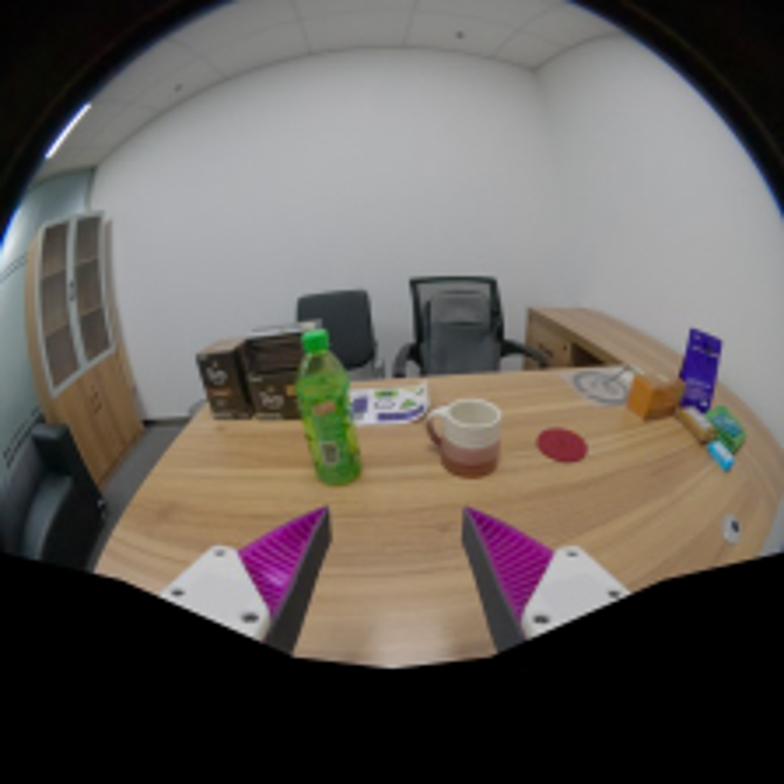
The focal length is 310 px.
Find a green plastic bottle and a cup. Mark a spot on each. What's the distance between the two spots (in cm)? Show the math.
Green plastic bottle: pixel (323, 383), depth ≈ 33.6 cm
Cup: pixel (470, 446), depth ≈ 37.2 cm
Offset across the image ≈ 19.2 cm
Depth offset = 37.2 − 33.6 = 3.6 cm
Straight-line distance = √(offset across the image² + depth offset²) = √(19.2² + 3.6²) = 19.5 cm
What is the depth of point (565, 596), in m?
0.061
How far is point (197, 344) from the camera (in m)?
1.738
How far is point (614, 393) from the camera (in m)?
0.551
